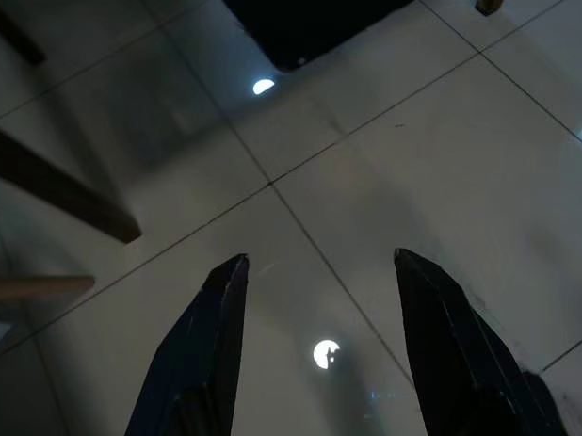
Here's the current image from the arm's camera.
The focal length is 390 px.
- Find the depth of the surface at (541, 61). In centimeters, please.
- Approximately 83.8 centimeters.
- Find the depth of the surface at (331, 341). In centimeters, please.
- Approximately 66.4 centimeters.
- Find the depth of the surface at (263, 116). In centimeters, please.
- Approximately 86.1 centimeters.
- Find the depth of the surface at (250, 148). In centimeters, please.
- Approximately 83.4 centimeters.
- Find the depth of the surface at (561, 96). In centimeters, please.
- Approximately 81.0 centimeters.
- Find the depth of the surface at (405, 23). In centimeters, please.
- Approximately 91.6 centimeters.
